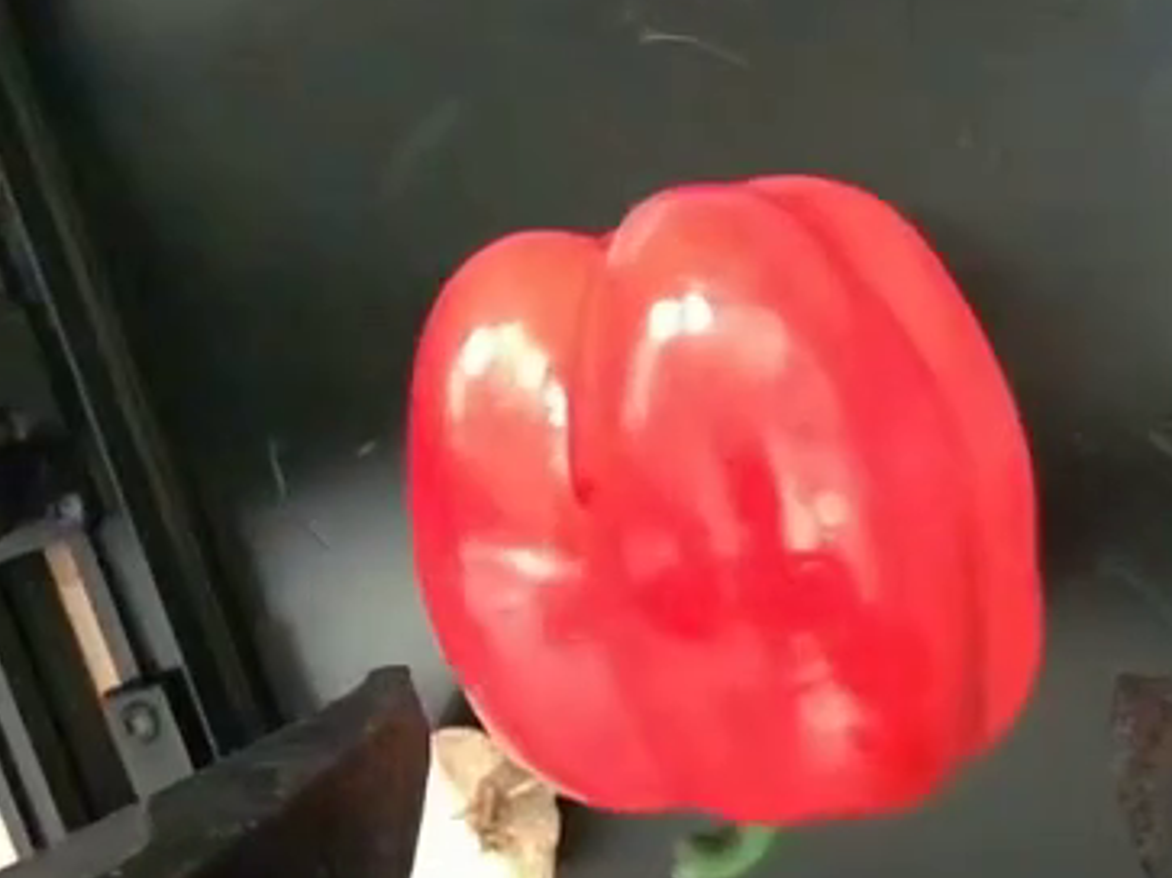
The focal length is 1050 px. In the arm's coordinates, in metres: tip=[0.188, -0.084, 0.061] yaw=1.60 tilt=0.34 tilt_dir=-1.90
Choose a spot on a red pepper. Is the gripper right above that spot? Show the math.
Red pepper: at (718, 459)
Going straight down, the gripper lands at: (780, 710)
Offset right in the image ≈ -0.007 m
Offset up in the image ≈ 0.026 m
Image right, in the arm's axes = (cos(yaw), sin(yaw)) = (cos(1.60), sin(1.60)) = (-0.029, 1.000)
Image up, in the arm's axes = (-sin(yaw), cos(yaw)) = (-1.000, -0.029)
Move = offset right × image right + offset up × image up = -0.007 × (-0.029, 1.000) + 0.026 × (-1.000, -0.029) = (-0.026, -0.008) m
Target = tip + move = (0.188, -0.084) + (-0.026, -0.008) = (0.162, -0.092) m
Distance to move = √((-0.026)² + (-0.008)²) = 0.027 m
Lined up (within 0.02 m)? 0.027 ≥ 0.02, so no
